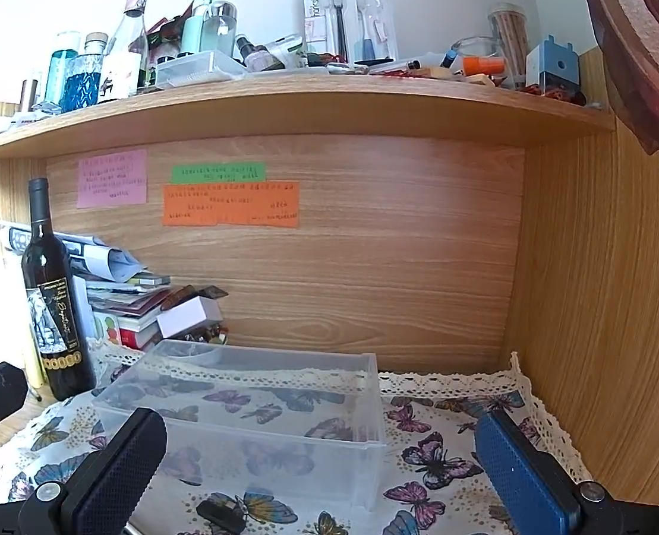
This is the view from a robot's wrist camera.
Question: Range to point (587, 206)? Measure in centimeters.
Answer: Looks like 30.2 centimeters.

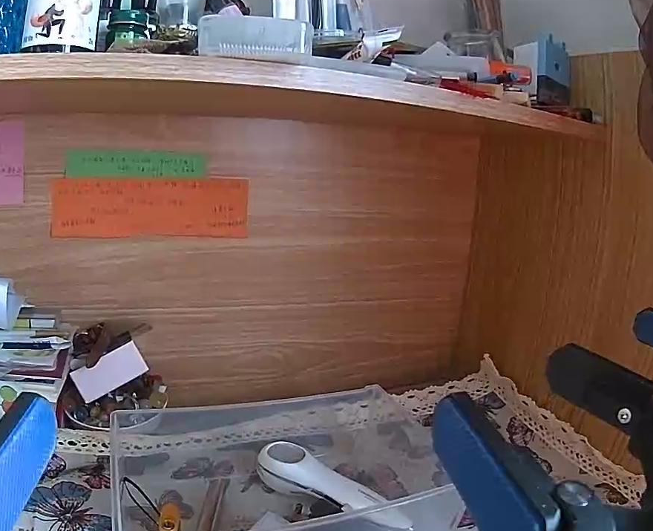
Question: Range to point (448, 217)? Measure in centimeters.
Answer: Looks like 58.7 centimeters.

